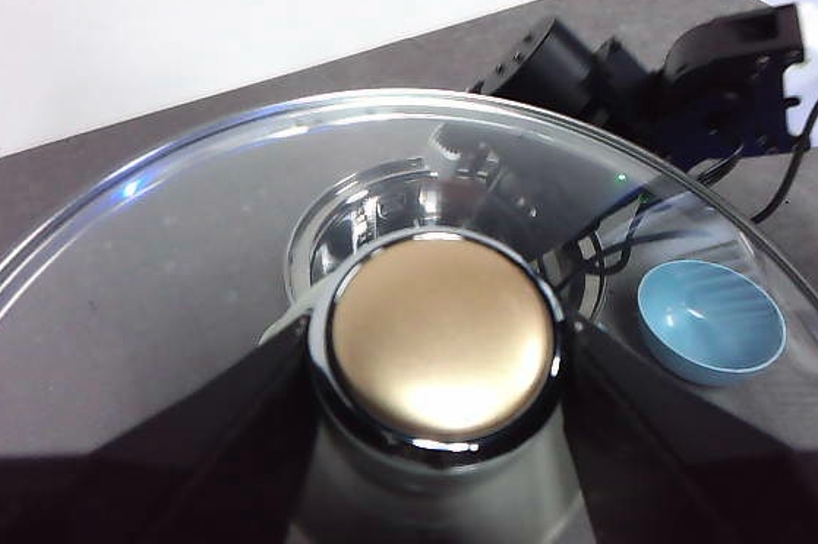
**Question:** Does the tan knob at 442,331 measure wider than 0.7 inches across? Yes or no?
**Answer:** yes

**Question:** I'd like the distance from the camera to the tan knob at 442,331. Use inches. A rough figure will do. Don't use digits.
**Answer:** four inches

